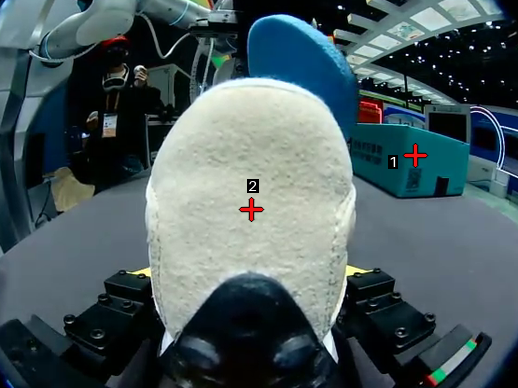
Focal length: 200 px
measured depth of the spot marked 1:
0.29 m.
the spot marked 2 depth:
0.05 m.
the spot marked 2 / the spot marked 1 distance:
0.39 m.
